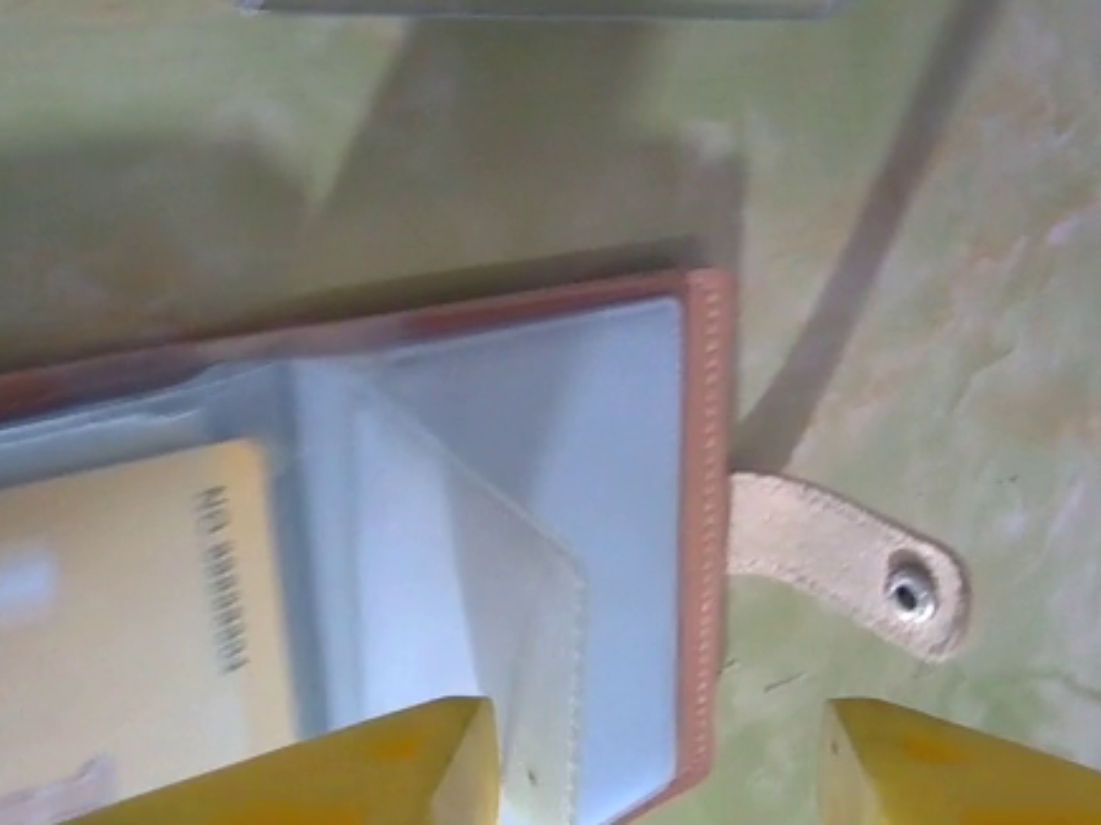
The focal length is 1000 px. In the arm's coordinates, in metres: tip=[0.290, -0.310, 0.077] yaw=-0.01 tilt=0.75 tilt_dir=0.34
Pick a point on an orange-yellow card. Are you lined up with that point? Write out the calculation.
Orange-yellow card: pixel (36, 641)
Going straight down, the gripper lands at: (417, 525)
Offset right in the picture ≈ -0.044 m
Offset up in the picture ≈ -0.001 m
Picture right, in the arm's axes = (cos(yaw), sin(yaw)) = (cos(-0.01), sin(-0.01)) = (1.000, -0.010)
Picture up, in the arm's axes = (-sin(yaw), cos(yaw)) = (0.010, 1.000)
Move = offset right × picture right + offset up × picture up = -0.044 × (1.000, -0.010) + (-0.001) × (0.010, 1.000) = (-0.044, -0.001) m
New position = tip + move = (0.290, -0.310) + (-0.044, -0.001) = (0.246, -0.311) m
Length of the move = √((-0.044)² + (-0.001)²) = 0.044 m
Lined up (within 0.02 m)? 0.044 ≥ 0.02, so no
